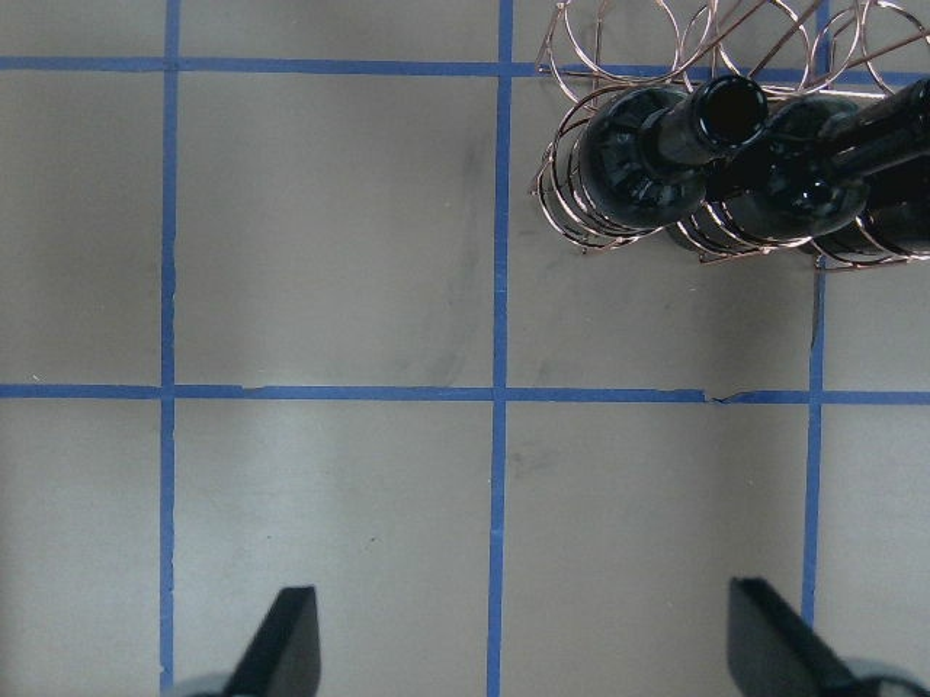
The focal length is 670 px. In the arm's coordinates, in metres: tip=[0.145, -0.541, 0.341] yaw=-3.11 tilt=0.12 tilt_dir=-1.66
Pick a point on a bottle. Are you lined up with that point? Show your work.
Bottle: pixel (792, 188)
Spot straight below the gripper: (480, 438)
Offset right in the picture ≈ 0.152 m
Offset up in the picture ≈ 0.139 m
Picture right, in the arm's axes = (cos(yaw), sin(yaw)) = (cos(-3.11), sin(-3.11)) = (-1.000, -0.032)
Picture up, in the arm's axes = (-sin(yaw), cos(yaw)) = (0.032, -1.000)
Move = offset right * picture right + offset up * picture up = 0.152 * (-1.000, -0.032) + 0.139 * (0.032, -1.000) = (-0.148, -0.144) m
Goal = tip + move = (0.145, -0.541) + (-0.148, -0.144) = (-0.003, -0.685) m
Length of the move = sqrt((-0.148)^2 + (-0.144)^2) = 0.206 m
Lined up (within 0.02 m)? 0.206 >= 0.02, so no
